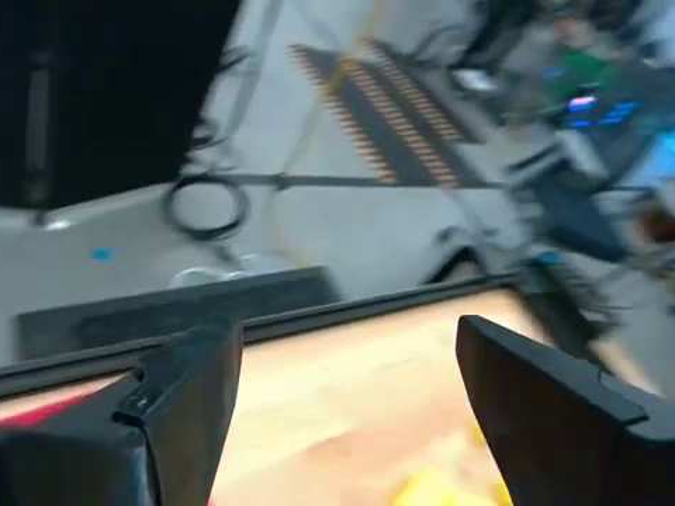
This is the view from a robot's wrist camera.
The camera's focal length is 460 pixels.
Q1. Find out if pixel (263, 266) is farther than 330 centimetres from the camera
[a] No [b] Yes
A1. [a]

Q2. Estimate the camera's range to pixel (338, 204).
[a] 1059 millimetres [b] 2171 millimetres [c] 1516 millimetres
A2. [b]

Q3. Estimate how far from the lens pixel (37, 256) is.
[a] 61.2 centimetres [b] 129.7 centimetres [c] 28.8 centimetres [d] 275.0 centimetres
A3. [b]

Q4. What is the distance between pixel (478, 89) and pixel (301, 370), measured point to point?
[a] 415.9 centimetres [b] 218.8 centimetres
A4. [a]

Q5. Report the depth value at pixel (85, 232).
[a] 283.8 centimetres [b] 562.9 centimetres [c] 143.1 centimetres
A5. [c]

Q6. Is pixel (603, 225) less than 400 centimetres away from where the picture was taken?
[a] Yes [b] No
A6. [a]

